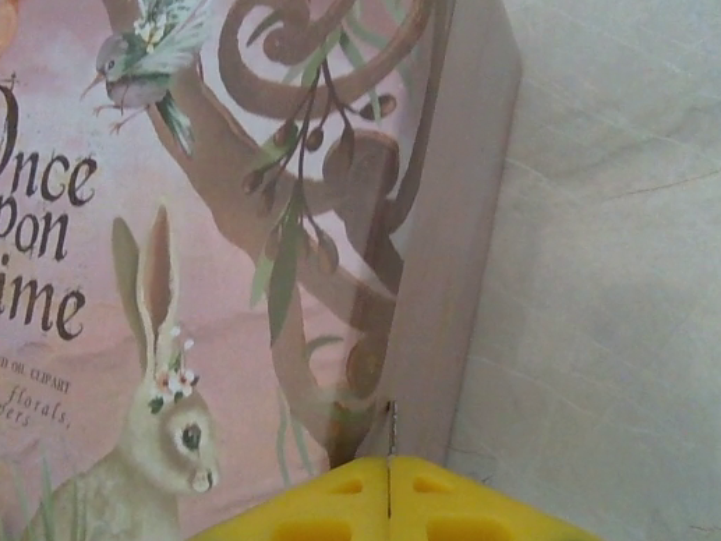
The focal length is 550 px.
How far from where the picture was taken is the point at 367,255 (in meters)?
0.090

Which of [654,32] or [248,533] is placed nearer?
[248,533]

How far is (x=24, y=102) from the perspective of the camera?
120mm

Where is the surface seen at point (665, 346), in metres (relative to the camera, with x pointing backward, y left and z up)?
(-0.144, -0.083, -0.021)

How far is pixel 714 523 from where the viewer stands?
13.6 cm

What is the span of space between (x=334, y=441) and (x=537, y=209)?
0.339 feet

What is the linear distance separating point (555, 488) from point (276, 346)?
0.105m

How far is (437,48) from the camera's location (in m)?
0.099

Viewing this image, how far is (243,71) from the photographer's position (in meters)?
0.099

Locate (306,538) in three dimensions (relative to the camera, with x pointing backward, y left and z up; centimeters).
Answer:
(-7.3, 0.7, -3.6)

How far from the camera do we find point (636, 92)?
6.03 inches

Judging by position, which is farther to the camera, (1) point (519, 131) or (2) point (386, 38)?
(1) point (519, 131)

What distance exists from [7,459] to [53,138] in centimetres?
6.6

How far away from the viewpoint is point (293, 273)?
0.093 metres

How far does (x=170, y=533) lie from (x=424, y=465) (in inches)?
1.95

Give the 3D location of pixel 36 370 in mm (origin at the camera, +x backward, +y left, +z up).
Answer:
(-112, 65, -20)

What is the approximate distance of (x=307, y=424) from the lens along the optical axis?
90 millimetres

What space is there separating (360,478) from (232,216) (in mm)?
49

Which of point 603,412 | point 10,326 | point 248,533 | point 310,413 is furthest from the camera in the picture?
point 603,412

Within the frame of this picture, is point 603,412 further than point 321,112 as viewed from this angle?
Yes

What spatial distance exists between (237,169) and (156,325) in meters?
0.032

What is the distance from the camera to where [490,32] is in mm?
130

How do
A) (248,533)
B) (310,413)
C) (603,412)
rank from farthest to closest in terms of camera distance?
(603,412) → (310,413) → (248,533)
